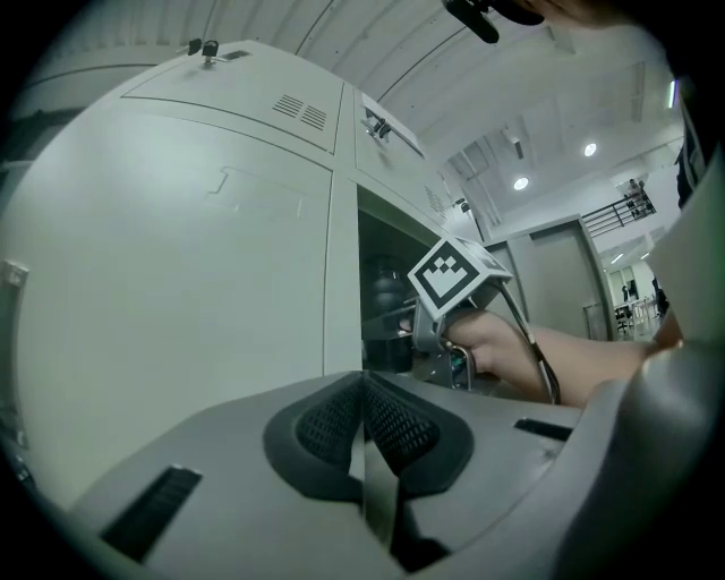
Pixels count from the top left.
- distance the container @ (x=383, y=305) to the surface at (x=402, y=330) (cm): 6
- Euclidean distance the surface at (x=511, y=189) to the surface at (x=339, y=315) (cm): 573
- additional distance the container @ (x=383, y=305) beyond the surface at (x=296, y=333) (cm): 16
- camera range to the surface at (x=323, y=342) (cm): 10
